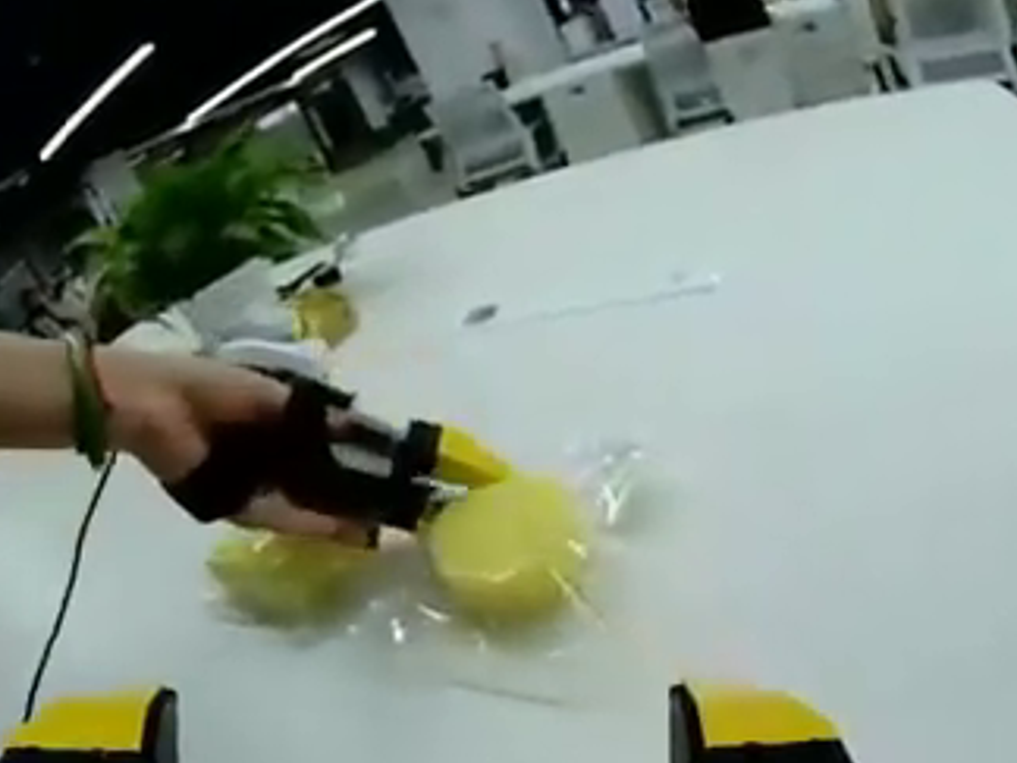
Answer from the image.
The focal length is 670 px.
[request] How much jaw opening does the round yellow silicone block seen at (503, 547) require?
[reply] 7.3 cm
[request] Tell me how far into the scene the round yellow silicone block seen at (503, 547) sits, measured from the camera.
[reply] 30.9 cm
